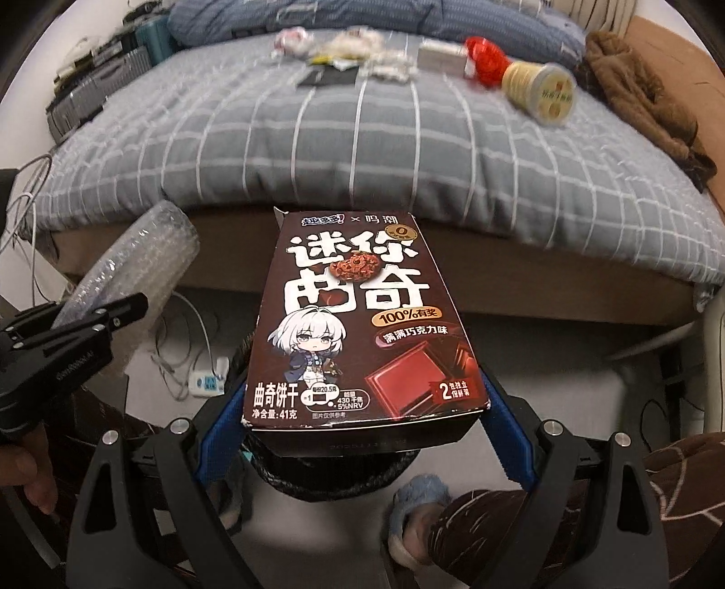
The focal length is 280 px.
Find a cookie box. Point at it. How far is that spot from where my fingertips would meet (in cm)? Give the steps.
Where the fingertips would meet: pixel (371, 372), depth ≈ 12.9 cm
Cookie box: pixel (358, 317), depth ≈ 11.8 cm
Forward = object depth - fingertip depth = 11.8 - 12.9 = -1.1 cm
Right of the fingertips ≈ -0.6 cm
Down from the fingertips ≈ -2.7 cm
Straight-line distance = √(forward² + right² + down²) = √((-1.1)² + (-0.6)² + (-2.7)²) = 3.0 cm
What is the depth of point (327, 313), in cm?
11.9
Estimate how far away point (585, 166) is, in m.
0.206
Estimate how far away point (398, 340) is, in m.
0.110
